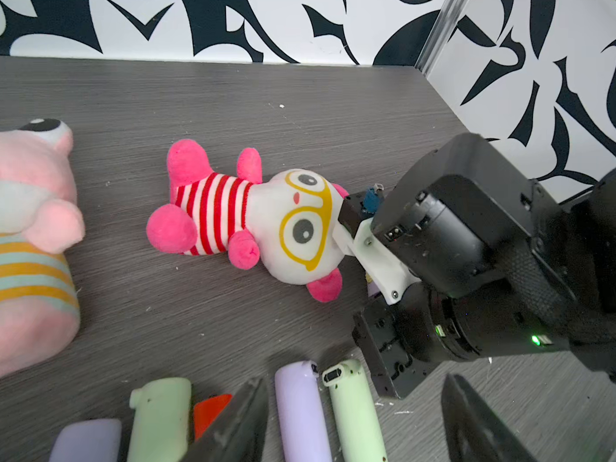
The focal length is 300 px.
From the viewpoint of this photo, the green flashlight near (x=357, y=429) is 251 millimetres away.
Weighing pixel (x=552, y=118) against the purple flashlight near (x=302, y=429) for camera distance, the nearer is the purple flashlight near (x=302, y=429).
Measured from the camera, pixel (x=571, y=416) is 319 millimetres away.
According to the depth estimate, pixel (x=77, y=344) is 275 millimetres from the camera.
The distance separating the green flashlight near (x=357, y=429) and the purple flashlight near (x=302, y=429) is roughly 49 millimetres.
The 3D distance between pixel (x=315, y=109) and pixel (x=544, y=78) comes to 447 millimetres.
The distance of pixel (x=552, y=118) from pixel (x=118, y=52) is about 753 millimetres.
